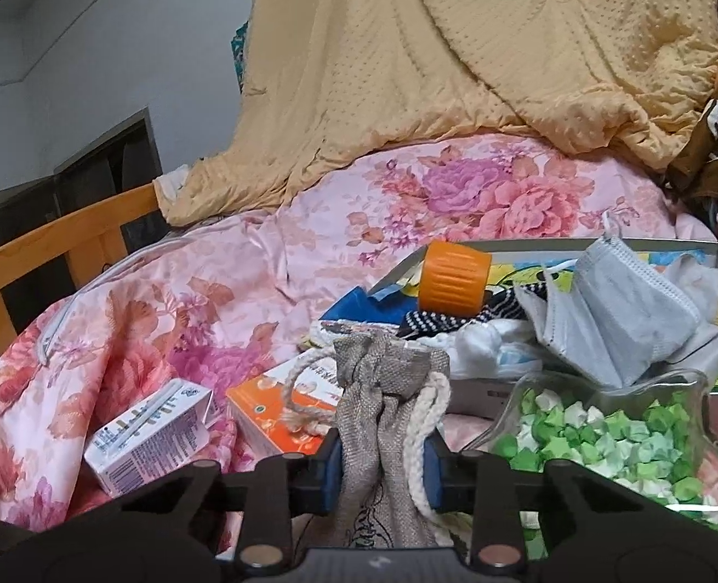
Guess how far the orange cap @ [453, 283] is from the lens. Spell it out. Twenty-four centimetres.
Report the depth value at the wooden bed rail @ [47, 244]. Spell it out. Fifty centimetres.
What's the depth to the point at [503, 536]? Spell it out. Six centimetres.
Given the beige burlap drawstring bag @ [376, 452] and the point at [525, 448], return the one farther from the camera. The point at [525, 448].
